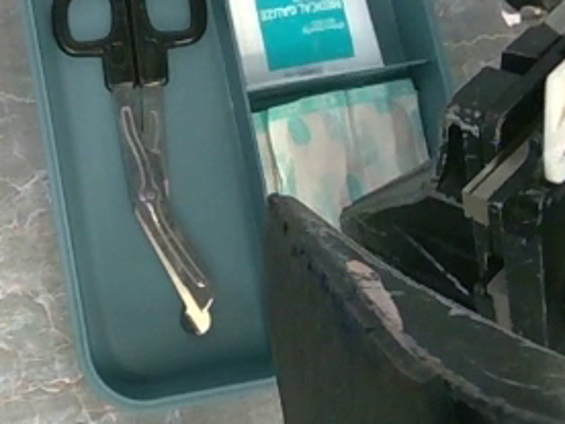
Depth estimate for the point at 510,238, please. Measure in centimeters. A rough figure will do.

23

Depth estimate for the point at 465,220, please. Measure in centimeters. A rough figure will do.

28

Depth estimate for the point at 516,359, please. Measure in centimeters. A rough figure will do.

9

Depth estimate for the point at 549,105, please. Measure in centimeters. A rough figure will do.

22

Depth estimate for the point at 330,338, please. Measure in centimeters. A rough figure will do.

11

